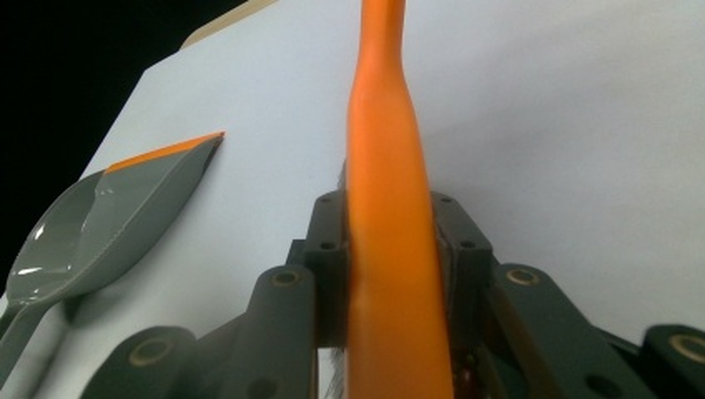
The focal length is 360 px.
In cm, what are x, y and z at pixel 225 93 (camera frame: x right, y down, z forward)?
(-11.2, -9.3, 32.0)

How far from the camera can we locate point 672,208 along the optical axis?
10.6 centimetres

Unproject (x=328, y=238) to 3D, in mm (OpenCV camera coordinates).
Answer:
(-5, 9, 80)

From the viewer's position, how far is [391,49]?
9.8cm

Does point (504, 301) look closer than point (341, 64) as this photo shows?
Yes

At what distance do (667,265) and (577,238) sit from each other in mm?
22

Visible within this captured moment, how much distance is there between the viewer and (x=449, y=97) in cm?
17.5

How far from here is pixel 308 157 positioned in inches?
8.28

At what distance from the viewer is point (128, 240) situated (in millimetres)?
232

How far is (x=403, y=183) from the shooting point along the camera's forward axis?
88 mm

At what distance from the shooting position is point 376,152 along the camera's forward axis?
0.292 feet

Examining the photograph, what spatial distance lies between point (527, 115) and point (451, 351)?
10.8 cm

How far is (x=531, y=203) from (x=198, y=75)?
1.185 feet

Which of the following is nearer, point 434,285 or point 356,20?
point 434,285

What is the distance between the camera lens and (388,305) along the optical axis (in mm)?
76

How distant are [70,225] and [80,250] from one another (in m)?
0.04

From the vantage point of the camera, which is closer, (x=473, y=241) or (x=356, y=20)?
(x=473, y=241)
